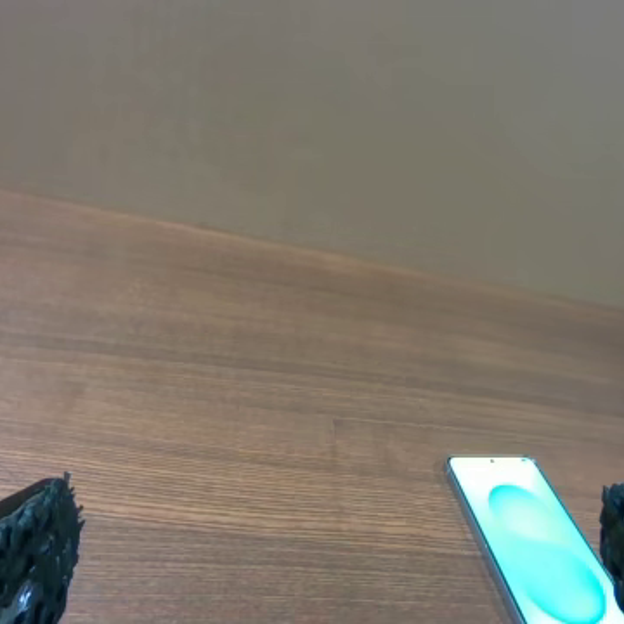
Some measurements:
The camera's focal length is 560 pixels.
The axial distance from the jaws to the phone is 0.15 m.
With respect to the fingers, the phone is located on the right.
From the wrist cam's viewpoint, getting the tool on the phone means going down.
